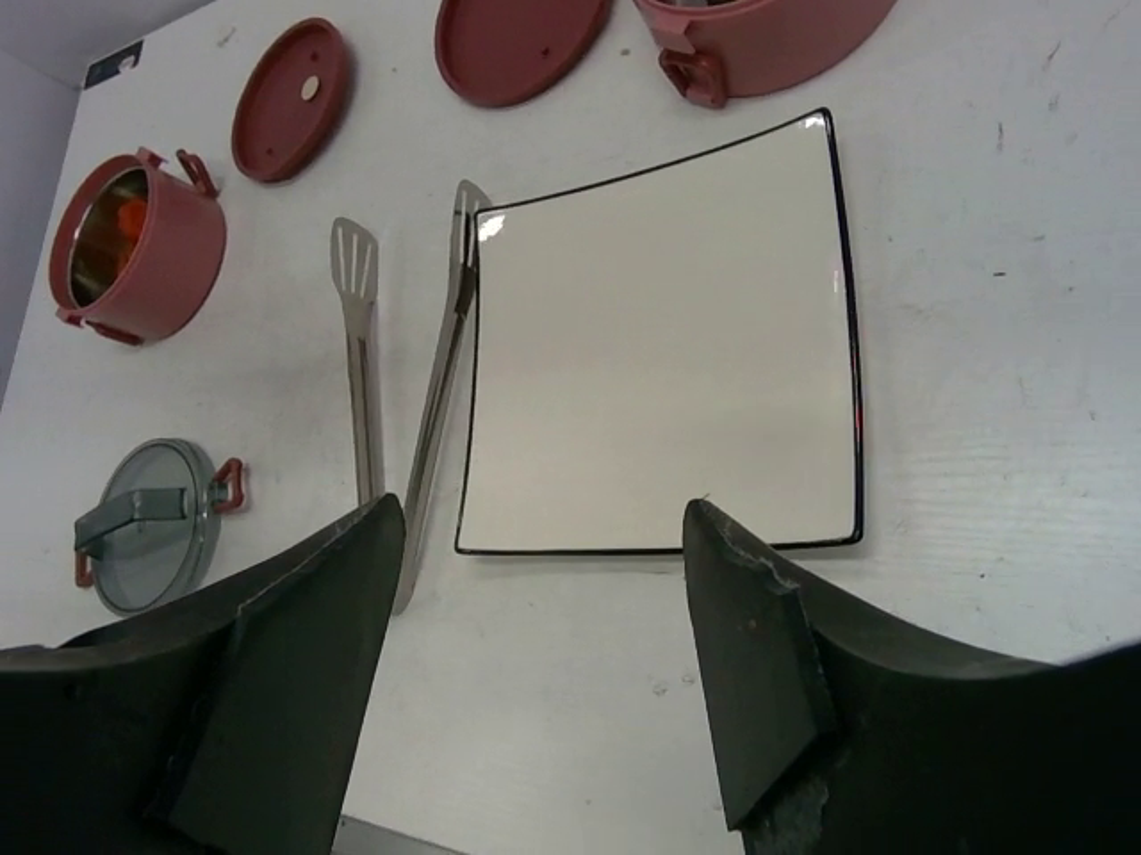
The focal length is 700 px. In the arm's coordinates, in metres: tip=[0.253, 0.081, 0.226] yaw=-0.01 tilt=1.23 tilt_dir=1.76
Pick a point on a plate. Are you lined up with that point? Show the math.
Plate: pixel (667, 351)
Where the gripper would land if lowered straight down: (774, 588)
Offset right in the image ≈ -0.043 m
Offset up in the image ≈ 0.123 m
Image right, in the arm's axes = (cos(yaw), sin(yaw)) = (cos(-0.01), sin(-0.01)) = (1.000, -0.010)
Image up, in the arm's axes = (-sin(yaw), cos(yaw)) = (0.010, 1.000)
Move = offset right · image right + offset up · image up = -0.043 · (1.000, -0.010) + 0.123 · (0.010, 1.000) = (-0.042, 0.123) m
New position = tip + move = (0.253, 0.081) + (-0.042, 0.123) = (0.211, 0.204) m
Distance to move = √((-0.042)² + 0.123²) = 0.130 m
Lined up (within 0.02 m)? 0.130 ≥ 0.02, so no
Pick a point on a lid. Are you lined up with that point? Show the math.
Lid: pixel (505, 52)
Where the gripper would land if lowered straight down: (774, 588)
Offset right in the image ≈ -0.154 m
Offset up in the image ≈ 0.370 m
Image right, in the arm's axes = (cos(yaw), sin(yaw)) = (cos(-0.01), sin(-0.01)) = (1.000, -0.010)
Image up, in the arm's axes = (-sin(yaw), cos(yaw)) = (0.010, 1.000)
Move = offset right · image right + offset up · image up = -0.154 · (1.000, -0.010) + 0.370 · (0.010, 1.000) = (-0.150, 0.372) m
New position = tip + move = (0.253, 0.081) + (-0.150, 0.372) = (0.103, 0.453) m
Distance to move = √((-0.150)² + 0.372²) = 0.401 m
Lined up (within 0.02 m)? 0.401 ≥ 0.02, so no
